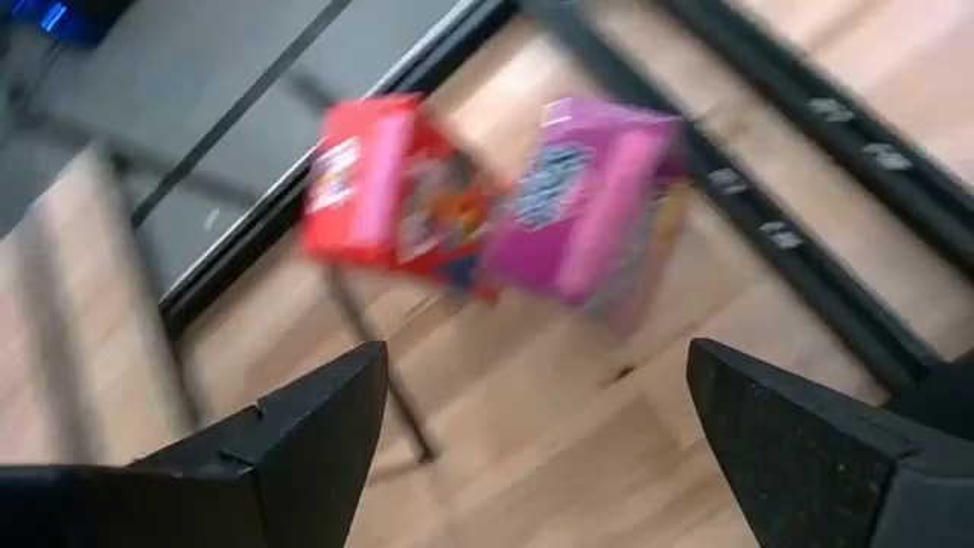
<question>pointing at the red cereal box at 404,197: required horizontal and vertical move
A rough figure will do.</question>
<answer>You'd go 5 cm left and 1 cm up.</answer>
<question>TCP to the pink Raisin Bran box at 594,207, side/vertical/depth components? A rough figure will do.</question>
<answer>To get to the pink Raisin Bran box at 594,207: 2 cm right, 2 cm up and 8 cm forward.</answer>
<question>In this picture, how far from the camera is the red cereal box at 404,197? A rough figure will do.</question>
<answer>21 cm or so.</answer>
